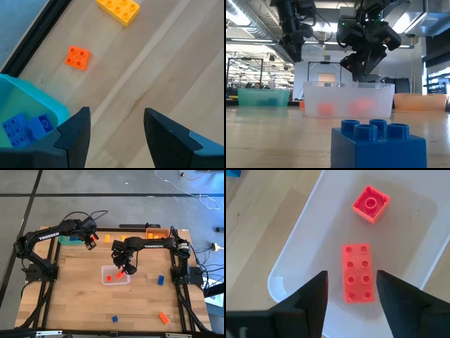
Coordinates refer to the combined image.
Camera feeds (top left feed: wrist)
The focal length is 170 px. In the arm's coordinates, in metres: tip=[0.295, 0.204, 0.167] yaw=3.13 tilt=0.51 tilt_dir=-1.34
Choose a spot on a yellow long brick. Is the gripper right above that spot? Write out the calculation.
Yellow long brick: at (117, 6)
Going straight down, the gripper lands at: (123, 113)
Error right in the image: about -0.004 m
Error up in the image: about 0.163 m
Image right, in the arm's axes = (cos(yaw), sin(yaw)) = (cos(3.13), sin(3.13)) = (-1.000, 0.012)
Image up, in the arm's axes = (-sin(yaw), cos(yaw)) = (-0.012, -1.000)
Move = error right * image right + error up * image up = -0.004 * (-1.000, 0.012) + 0.163 * (-0.012, -1.000) = (0.002, -0.163) m
Goal = tip + move = (0.295, 0.204) + (0.002, -0.163) = (0.297, 0.041) m
Length of the move = sqrt(0.002^2 + (-0.163)^2) = 0.163 m
Lined up (within 0.02 m)? 0.163 >= 0.02, so no
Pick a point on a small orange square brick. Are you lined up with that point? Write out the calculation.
Small orange square brick: at (77, 57)
Going straight down, the gripper lands at: (123, 113)
Error right in the image: about -0.069 m
Error up in the image: about 0.089 m
Image right, in the arm's axes = (cos(yaw), sin(yaw)) = (cos(3.13), sin(3.13)) = (-1.000, 0.012)
Image up, in the arm's axes = (-sin(yaw), cos(yaw)) = (-0.012, -1.000)
Move = error right * image right + error up * image up = -0.069 * (-1.000, 0.012) + 0.089 * (-0.012, -1.000) = (0.068, -0.090) m
Goal = tip + move = (0.295, 0.204) + (0.068, -0.090) = (0.363, 0.114) m
Length of the move = sqrt(0.068^2 + (-0.090)^2) = 0.113 m
Lined up (within 0.02 m)? 0.113 >= 0.02, so no
